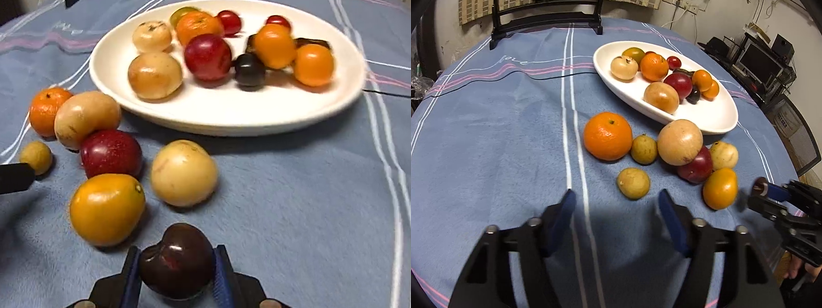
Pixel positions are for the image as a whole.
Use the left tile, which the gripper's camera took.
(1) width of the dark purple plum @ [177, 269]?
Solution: 1.2 inches.
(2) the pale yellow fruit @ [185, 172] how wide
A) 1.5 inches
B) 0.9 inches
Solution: A) 1.5 inches
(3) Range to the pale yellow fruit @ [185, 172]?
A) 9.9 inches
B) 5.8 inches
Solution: B) 5.8 inches
